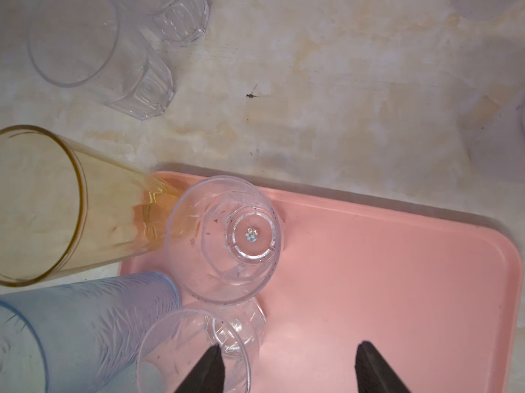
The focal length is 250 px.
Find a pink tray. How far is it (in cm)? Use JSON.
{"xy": [414, 284], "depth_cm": 24.1}
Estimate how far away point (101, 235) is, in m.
0.15
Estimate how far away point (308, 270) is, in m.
0.26
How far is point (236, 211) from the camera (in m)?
0.27
